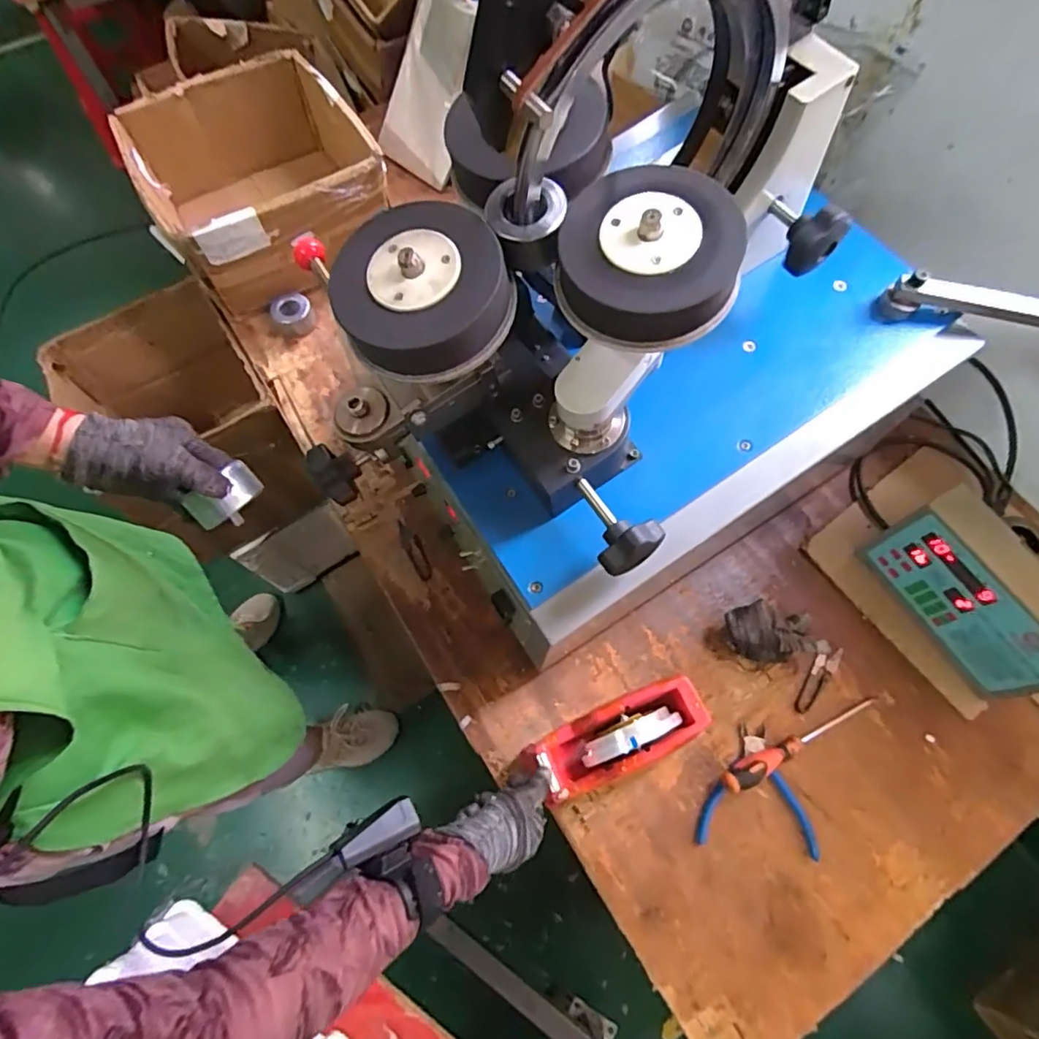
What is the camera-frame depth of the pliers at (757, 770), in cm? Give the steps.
Edges: (740, 727), (818, 860)
Actual size parallel to the image plane ≈ 17.9 cm
Size in the image = √((818 − 740)² + (860 − 727)²) = 154 px
Focal length ≈ 560 px
Depth = focal length × actual size / size in the image = 560 × 17.9 / 154 = 65.1 cm
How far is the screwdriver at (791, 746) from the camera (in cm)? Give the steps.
Edges: (730, 791), (873, 697)
Actual size parallel to the image plane ≈ 20.2 cm
Size in the image = √((873 − 730)² + (791 − 697)²) = 171 px
Depth = focal length × actual size / size in the image = 560 × 20.2 / 171 = 66.2 cm
